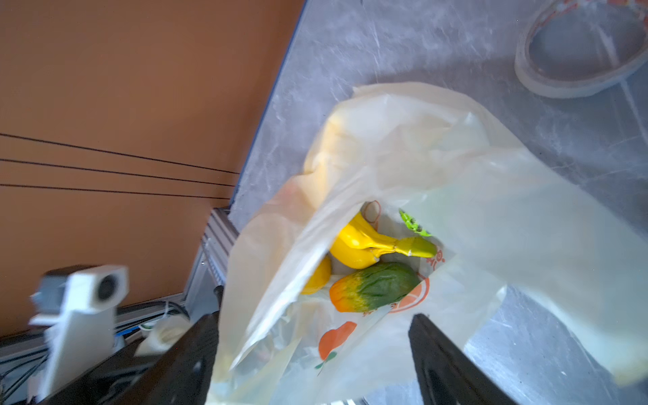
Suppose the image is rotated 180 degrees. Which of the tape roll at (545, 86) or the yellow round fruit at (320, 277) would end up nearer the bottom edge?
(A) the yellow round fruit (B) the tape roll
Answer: B
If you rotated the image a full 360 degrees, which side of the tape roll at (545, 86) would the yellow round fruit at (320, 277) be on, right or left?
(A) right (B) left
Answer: B
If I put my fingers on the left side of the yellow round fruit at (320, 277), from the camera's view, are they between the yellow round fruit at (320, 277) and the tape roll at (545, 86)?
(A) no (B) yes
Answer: A
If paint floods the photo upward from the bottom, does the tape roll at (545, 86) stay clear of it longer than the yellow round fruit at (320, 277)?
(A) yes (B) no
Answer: A
